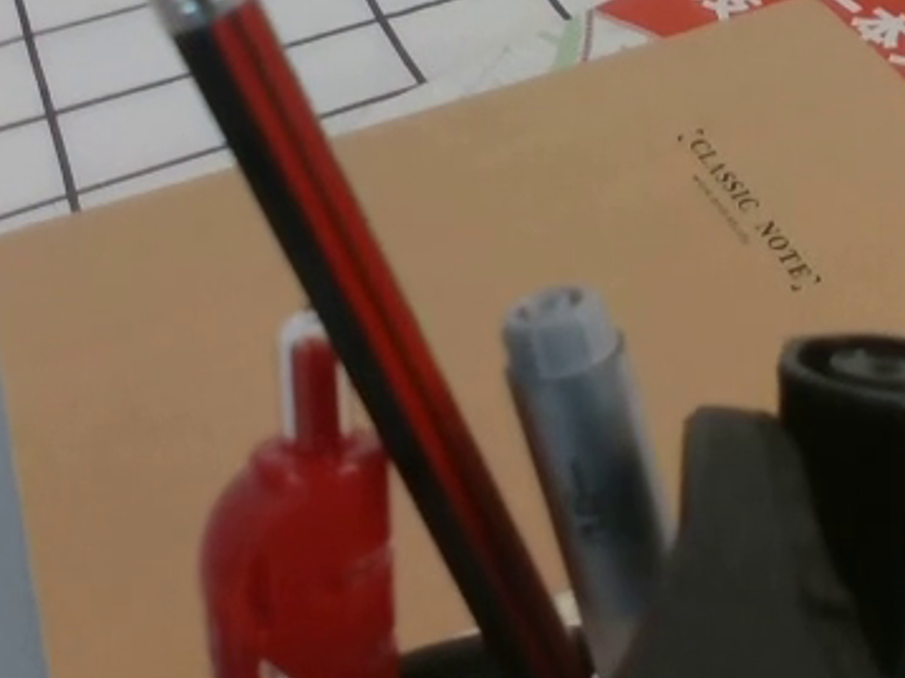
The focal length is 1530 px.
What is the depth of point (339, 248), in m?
0.12
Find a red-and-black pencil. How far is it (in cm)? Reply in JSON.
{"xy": [270, 185], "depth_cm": 11.5}
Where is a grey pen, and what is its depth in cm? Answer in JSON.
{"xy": [586, 437], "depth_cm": 12.5}
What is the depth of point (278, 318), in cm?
33.1
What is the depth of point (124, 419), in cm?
31.5
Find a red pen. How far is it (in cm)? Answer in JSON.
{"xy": [303, 588], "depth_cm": 12.4}
